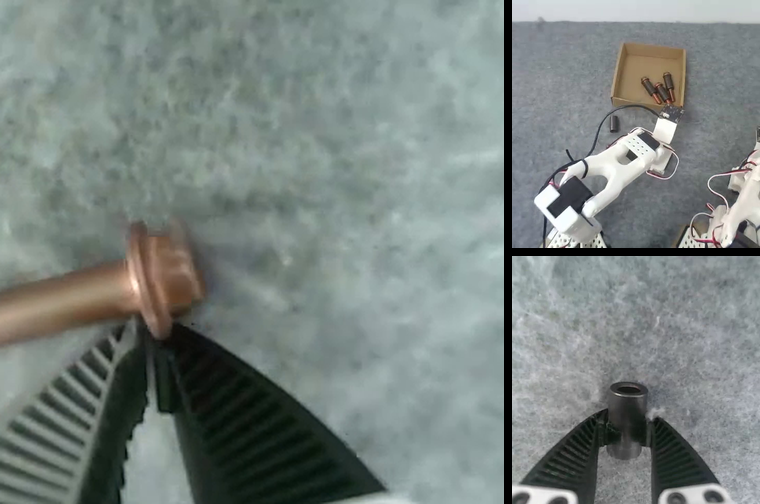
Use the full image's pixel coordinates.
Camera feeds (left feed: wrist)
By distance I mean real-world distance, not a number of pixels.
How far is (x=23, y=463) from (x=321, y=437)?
43 millimetres

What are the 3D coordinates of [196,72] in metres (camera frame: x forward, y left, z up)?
(0.111, 0.010, 0.032)

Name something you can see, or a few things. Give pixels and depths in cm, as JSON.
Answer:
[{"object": "bolt", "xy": [19, 307], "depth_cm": 11.2}]

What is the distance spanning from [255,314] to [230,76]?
0.151 feet

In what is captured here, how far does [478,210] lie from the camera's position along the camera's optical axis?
125mm

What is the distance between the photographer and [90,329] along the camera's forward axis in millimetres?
120

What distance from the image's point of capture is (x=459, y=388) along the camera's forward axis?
13.6 cm

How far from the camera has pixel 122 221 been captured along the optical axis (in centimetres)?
11.6

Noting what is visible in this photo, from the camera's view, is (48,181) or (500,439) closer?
(48,181)

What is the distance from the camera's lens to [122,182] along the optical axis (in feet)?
0.375

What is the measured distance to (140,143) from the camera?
113 millimetres

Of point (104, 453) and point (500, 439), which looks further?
point (500, 439)

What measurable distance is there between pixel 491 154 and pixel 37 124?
85 millimetres

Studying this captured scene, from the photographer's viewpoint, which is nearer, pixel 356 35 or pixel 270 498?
pixel 270 498

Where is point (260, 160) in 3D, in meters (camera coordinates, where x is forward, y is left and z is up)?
(0.117, -0.002, 0.017)

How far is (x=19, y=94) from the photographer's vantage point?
0.108 metres

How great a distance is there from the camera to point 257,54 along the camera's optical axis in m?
0.112
